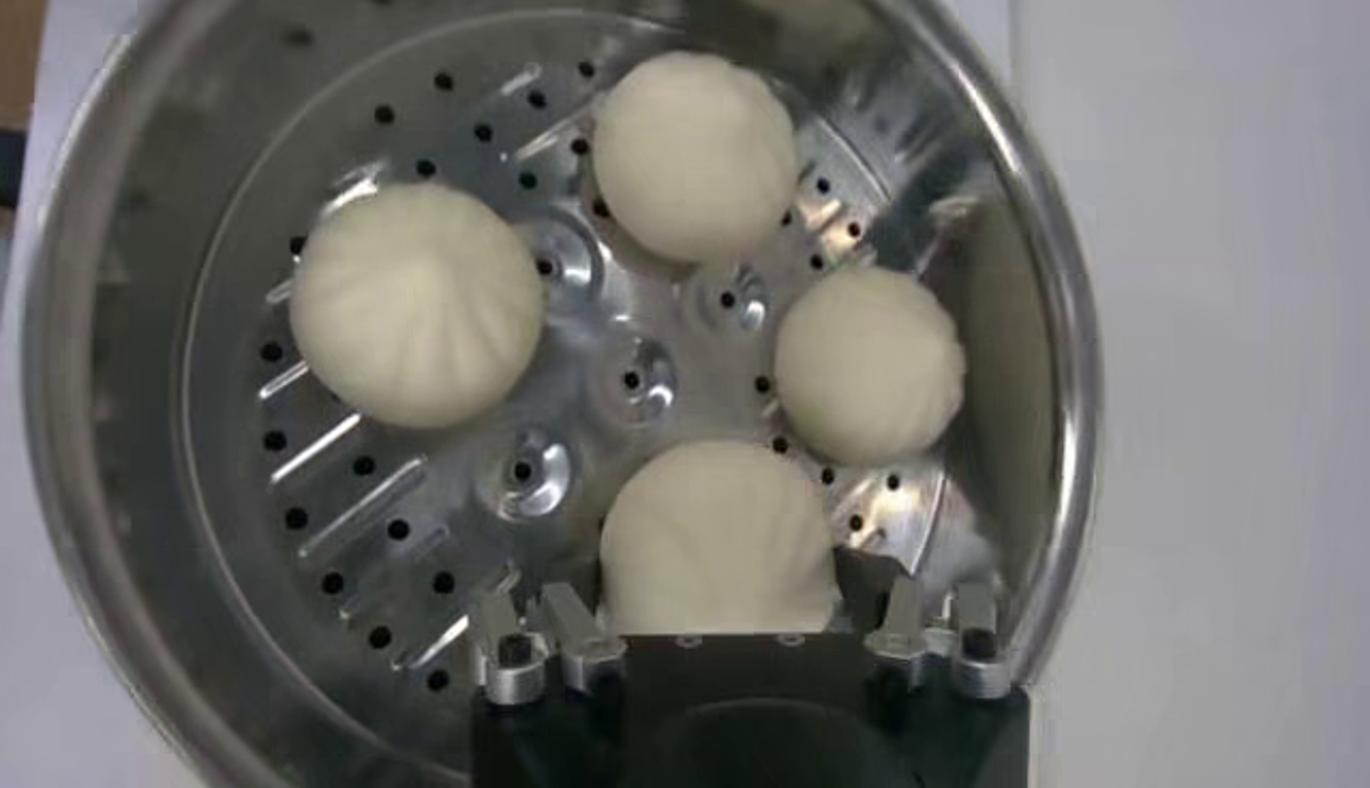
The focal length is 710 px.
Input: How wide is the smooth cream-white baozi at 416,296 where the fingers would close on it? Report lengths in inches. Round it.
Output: 3 inches
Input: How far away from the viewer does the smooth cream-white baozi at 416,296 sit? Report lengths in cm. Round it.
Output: 19 centimeters
